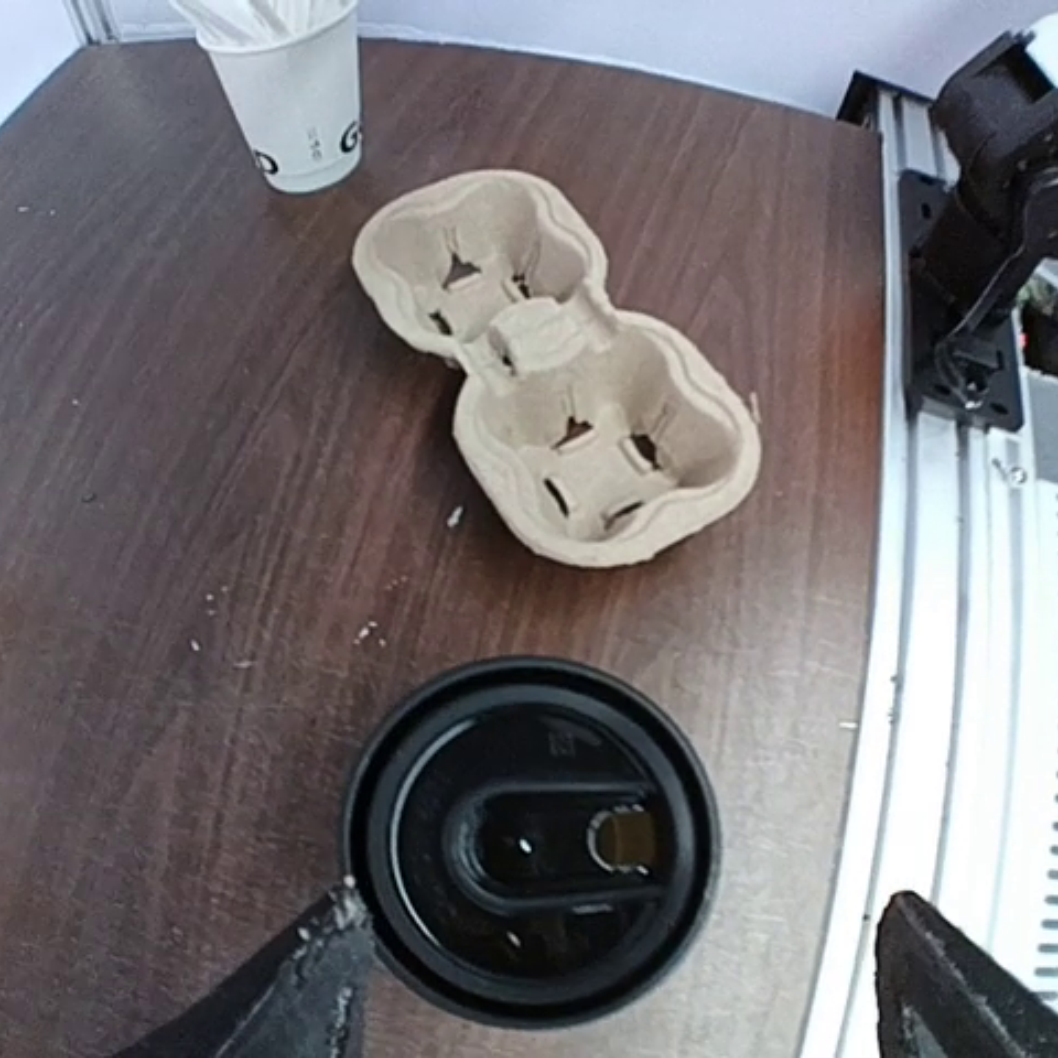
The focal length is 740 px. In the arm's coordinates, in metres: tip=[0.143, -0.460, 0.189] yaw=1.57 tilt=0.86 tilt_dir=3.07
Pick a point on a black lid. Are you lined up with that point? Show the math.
Black lid: at (532, 832)
Spot straight below the gripper: (603, 913)
Offset right in the image: about -0.016 m
Offset up in the image: about 0.017 m
Image right, in the arm's axes = (cos(yaw), sin(yaw)) = (cos(1.57), sin(1.57)) = (0.001, 1.000)
Image up, in the arm's axes = (-sin(yaw), cos(yaw)) = (-1.000, 0.001)
Move = offset right * image right + offset up * image up = -0.016 * (0.001, 1.000) + 0.017 * (-1.000, 0.001) = (-0.017, -0.016) m
Goal = tip + move = (0.143, -0.460) + (-0.017, -0.016) = (0.126, -0.476) m
Length of the move = sqrt((-0.017)^2 + (-0.016)^2) = 0.023 m
Lined up (within 0.02 m)? 0.023 >= 0.02, so no
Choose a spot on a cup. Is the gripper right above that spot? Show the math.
Cup: at (292, 89)
Spot straight below the gripper: (603, 913)
Offset right in the image: about -0.166 m
Offset up in the image: about 0.352 m
Image right, in the arm's axes = (cos(yaw), sin(yaw)) = (cos(1.57), sin(1.57)) = (0.001, 1.000)
Image up, in the arm's axes = (-sin(yaw), cos(yaw)) = (-1.000, 0.001)
Move = offset right * image right + offset up * image up = -0.166 * (0.001, 1.000) + 0.352 * (-1.000, 0.001) = (-0.352, -0.166) m
Goal = tip + move = (0.143, -0.460) + (-0.352, -0.166) = (-0.209, -0.626) m
Length of the move = sqrt((-0.352)^2 + (-0.166)^2) = 0.389 m
Lined up (within 0.02 m)? 0.389 >= 0.02, so no
